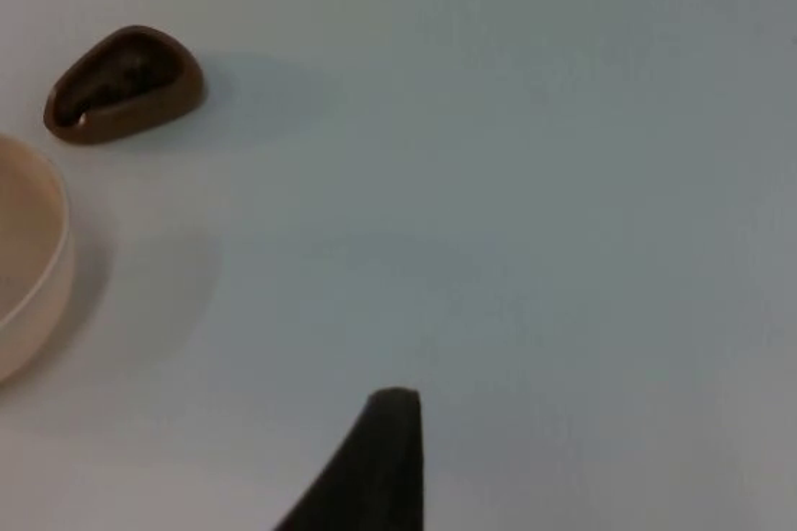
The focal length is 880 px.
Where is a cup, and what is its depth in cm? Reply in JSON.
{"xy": [26, 257], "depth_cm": 46.8}
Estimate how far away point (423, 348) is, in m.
0.435
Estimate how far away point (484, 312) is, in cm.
44.9
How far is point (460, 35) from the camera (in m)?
0.596
